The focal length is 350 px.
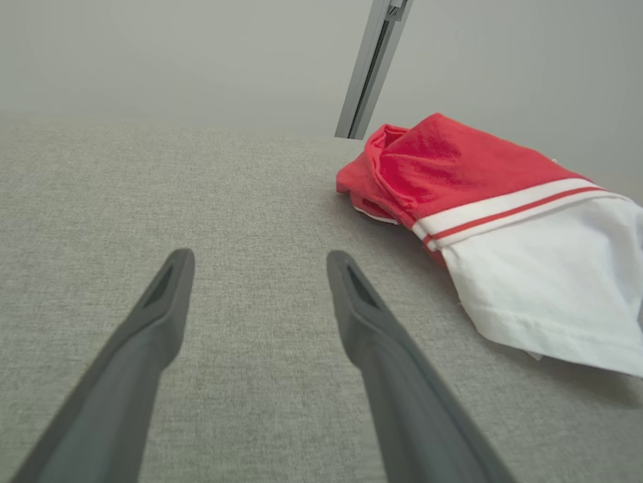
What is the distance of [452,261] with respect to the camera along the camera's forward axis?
0.676 feet

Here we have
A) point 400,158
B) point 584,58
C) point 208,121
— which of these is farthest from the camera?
point 584,58

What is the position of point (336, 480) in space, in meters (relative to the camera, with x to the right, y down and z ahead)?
(0.006, 0.091, 0.134)

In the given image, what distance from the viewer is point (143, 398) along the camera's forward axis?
0.215 feet

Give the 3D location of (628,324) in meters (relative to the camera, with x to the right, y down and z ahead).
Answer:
(0.156, 0.042, 0.195)

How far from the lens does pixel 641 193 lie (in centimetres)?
45.4

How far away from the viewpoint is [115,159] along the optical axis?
0.864 ft

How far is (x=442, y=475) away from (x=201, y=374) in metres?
0.119

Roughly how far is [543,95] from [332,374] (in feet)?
2.748

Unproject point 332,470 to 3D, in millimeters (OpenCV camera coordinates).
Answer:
(4, 88, 136)

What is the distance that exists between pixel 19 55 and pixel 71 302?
62.4 centimetres

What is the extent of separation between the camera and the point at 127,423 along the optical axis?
2.31 inches

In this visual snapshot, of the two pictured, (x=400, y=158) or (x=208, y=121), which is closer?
(x=400, y=158)

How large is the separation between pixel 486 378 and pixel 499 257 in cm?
6.5

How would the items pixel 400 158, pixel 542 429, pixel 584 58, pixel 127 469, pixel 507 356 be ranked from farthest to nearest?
1. pixel 584 58
2. pixel 400 158
3. pixel 507 356
4. pixel 542 429
5. pixel 127 469

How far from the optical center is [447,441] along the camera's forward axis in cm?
5.8

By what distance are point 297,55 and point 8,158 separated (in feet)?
1.659

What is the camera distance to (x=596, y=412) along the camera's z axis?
0.189m

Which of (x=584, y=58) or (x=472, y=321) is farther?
(x=584, y=58)

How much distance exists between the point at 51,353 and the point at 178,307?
0.337 ft

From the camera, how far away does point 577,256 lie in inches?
8.33

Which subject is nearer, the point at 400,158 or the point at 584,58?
the point at 400,158

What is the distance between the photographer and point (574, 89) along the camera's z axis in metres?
0.776
